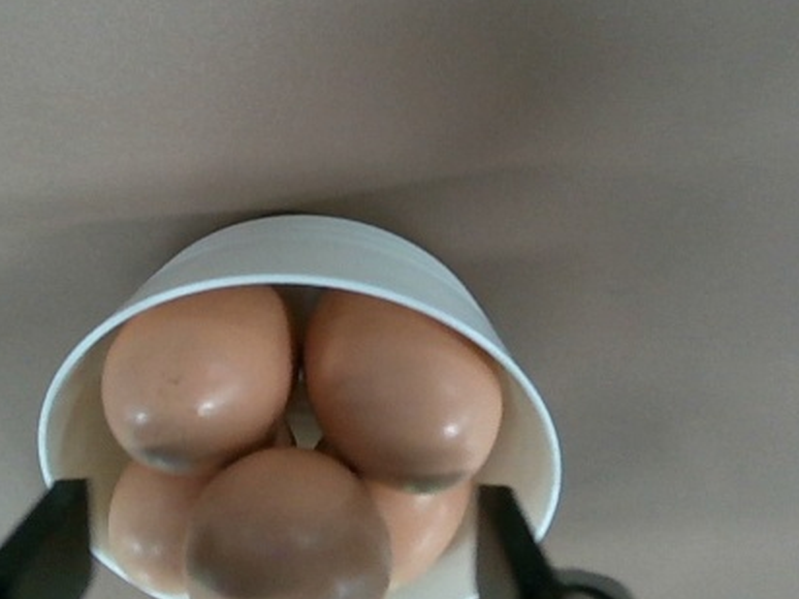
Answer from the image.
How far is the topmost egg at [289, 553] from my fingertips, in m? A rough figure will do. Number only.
0.02
